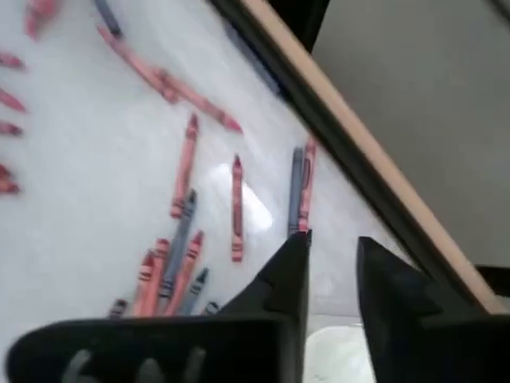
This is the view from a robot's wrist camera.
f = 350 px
For the pink crayon @ (237, 170), what's the left/right correction for the gripper in cm? left: 6.5
Along the approach axis only, how far from the fingertips to the dark blue-grey wax crayon @ (299, 153) in cm? Just the number. 20.5
Relative to the gripper, how far over to the left or right is the pink-red crayon @ (183, 179) in cm? left: 10.9
